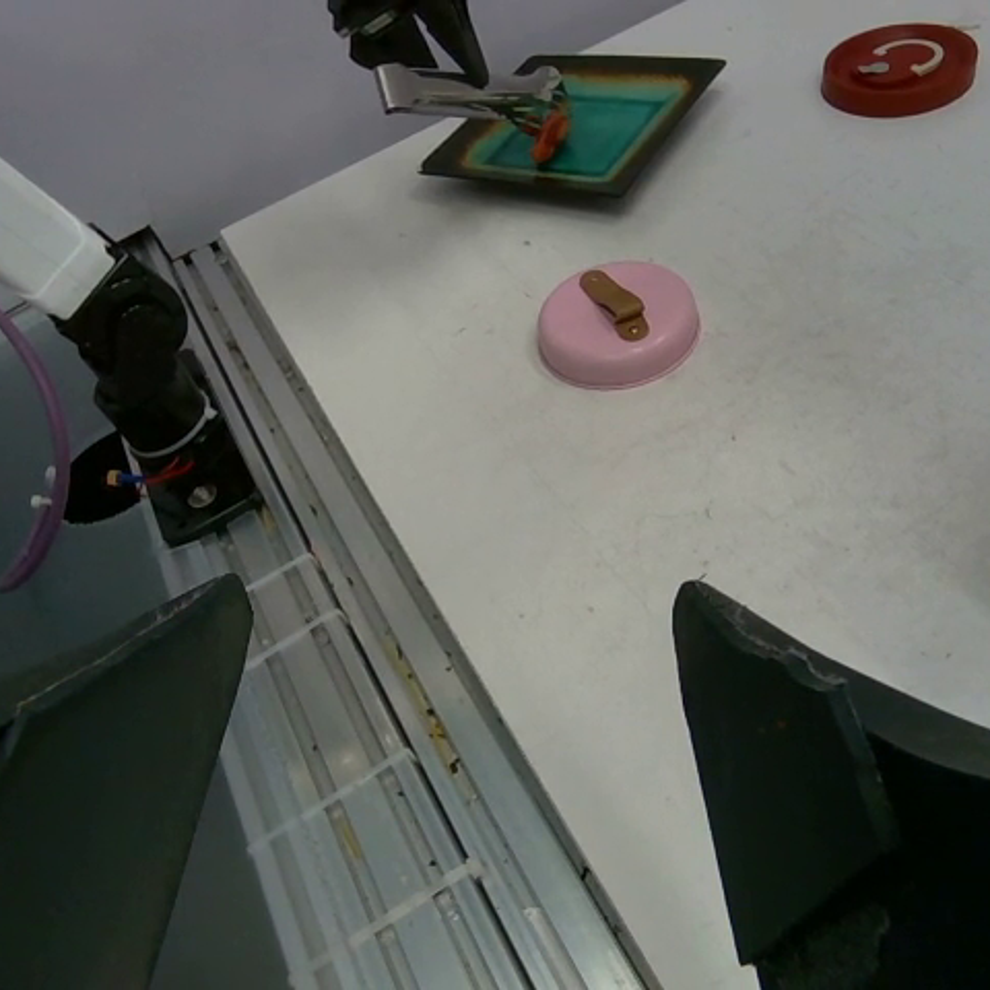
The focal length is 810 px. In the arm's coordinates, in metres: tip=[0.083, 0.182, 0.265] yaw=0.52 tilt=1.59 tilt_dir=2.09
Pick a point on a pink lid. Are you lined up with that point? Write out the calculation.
Pink lid: at (582, 349)
Spot straight below the gripper: (617, 927)
Gap right in the picture: about 0.012 m (measured in the arm's xy plane; from this camera angle, the point appears left of the landing spot)
Gap up in the picture: about 0.333 m
Picture right, in the arm's axes = (cos(yaw), sin(yaw)) = (cos(0.52), sin(0.52)) = (0.868, 0.497)
Picture up, in the arm's axes = (-sin(yaw), cos(yaw)) = (-0.497, 0.868)
Move = gap right * picture right + gap up * picture up = 0.012 * (0.868, 0.497) + 0.333 * (-0.497, 0.868) = (-0.155, 0.295) m
Goal = tip + move = (0.083, 0.182) + (-0.155, 0.295) = (-0.072, 0.477) m
Distance to move = sqrt((-0.155)^2 + 0.295^2) = 0.333 m
Lined up (within 0.02 m)? 0.333 >= 0.02, so no
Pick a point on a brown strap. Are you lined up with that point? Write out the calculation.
Brown strap: at (605, 293)
Spot straight below the gripper: (617, 927)
Gap right in the picture: about 0.031 m
Gap up in the picture: about 0.376 m
Picture right, in the arm's axes = (cos(yaw), sin(yaw)) = (cos(0.52), sin(0.52)) = (0.868, 0.497)
Picture up, in the arm's axes = (-sin(yaw), cos(yaw)) = (-0.497, 0.868)
Move = gap right * picture right + gap up * picture up = 0.031 * (0.868, 0.497) + 0.376 * (-0.497, 0.868) = (-0.160, 0.342) m
Goal = tip + move = (0.083, 0.182) + (-0.160, 0.342) = (-0.077, 0.524) m
Distance to move = sqrt((-0.160)^2 + 0.342^2) = 0.378 m
Lined up (within 0.02 m)? 0.378 >= 0.02, so no
